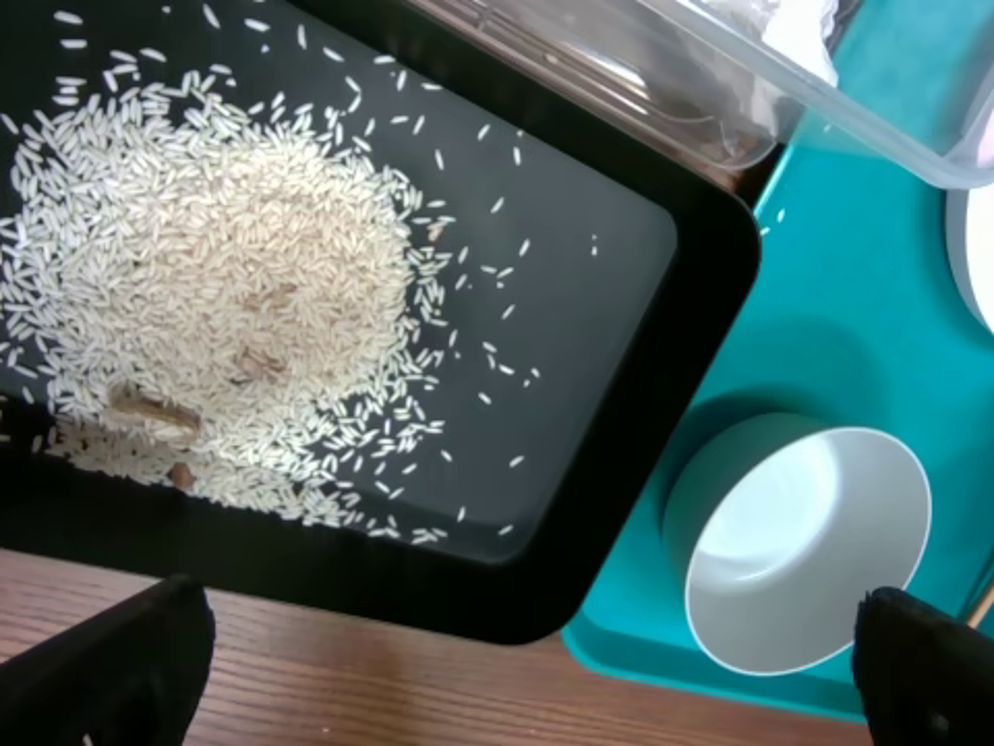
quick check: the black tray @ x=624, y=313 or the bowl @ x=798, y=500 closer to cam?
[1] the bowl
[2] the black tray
2
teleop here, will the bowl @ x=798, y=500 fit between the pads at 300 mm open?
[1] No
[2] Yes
2
